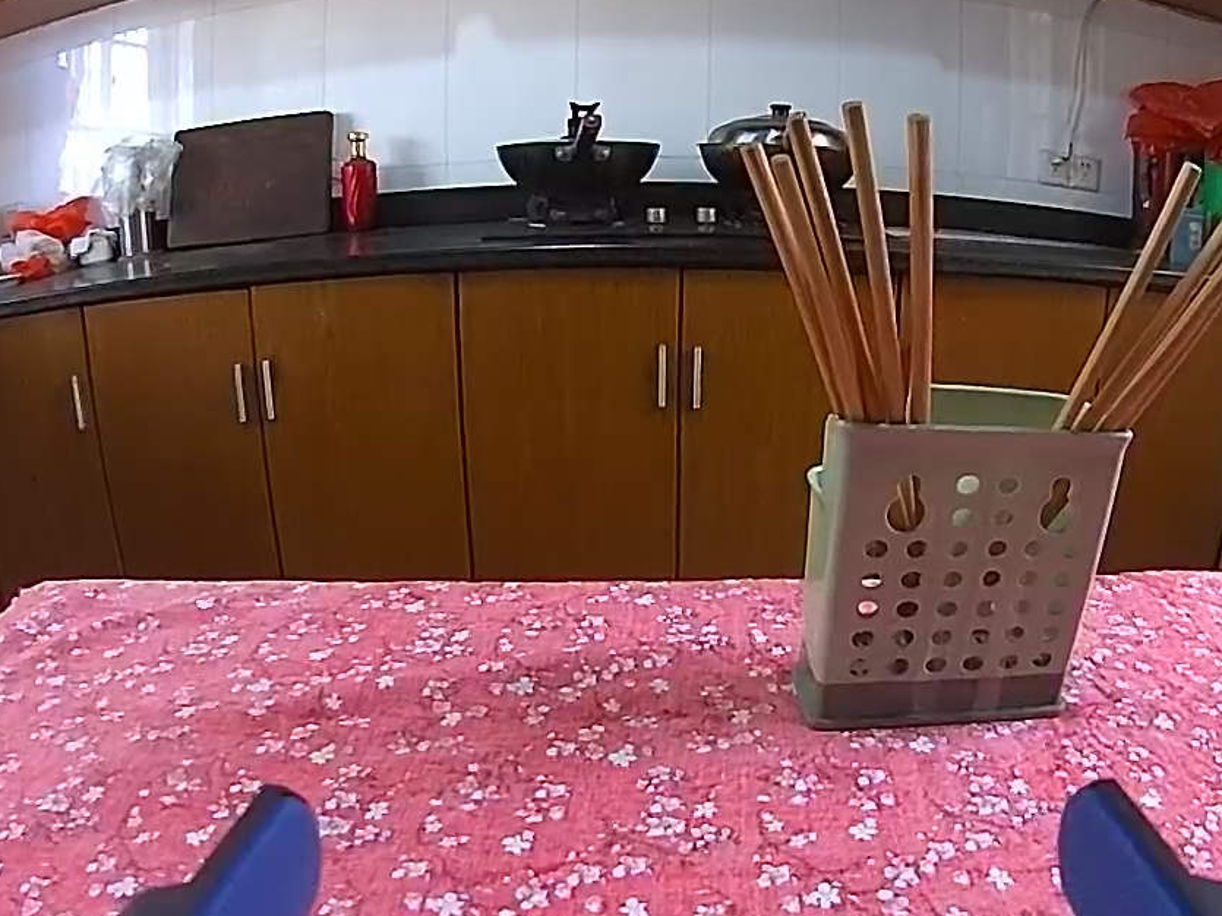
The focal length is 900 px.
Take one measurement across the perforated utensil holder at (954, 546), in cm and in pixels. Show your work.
Actual size: about 15.6 cm
Opposite edges: (948, 722), (975, 386)
Apparent size = sqrt((975 - 948)^2 + (722 - 386)^2) = 337 px
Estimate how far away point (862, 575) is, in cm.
36.9
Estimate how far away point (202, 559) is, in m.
1.574
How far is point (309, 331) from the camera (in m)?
1.429
